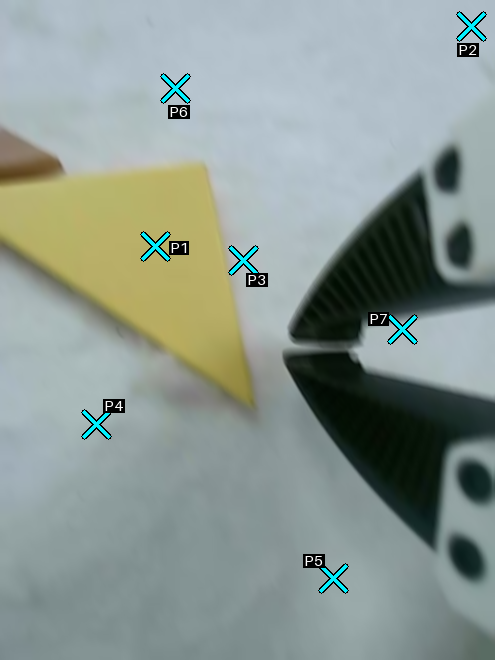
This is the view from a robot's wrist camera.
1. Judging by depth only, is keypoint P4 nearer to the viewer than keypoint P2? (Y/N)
Y.
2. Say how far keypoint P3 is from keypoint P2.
Just about 130 mm.
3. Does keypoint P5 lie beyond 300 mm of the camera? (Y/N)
N.
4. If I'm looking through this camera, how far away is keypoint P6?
Roughly 155 mm.
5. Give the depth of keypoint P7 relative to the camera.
Its depth is about 157 mm.
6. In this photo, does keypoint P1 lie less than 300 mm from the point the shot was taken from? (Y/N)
Y.
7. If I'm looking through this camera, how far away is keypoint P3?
Roughly 152 mm.
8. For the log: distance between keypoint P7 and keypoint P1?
About 85 mm apart.
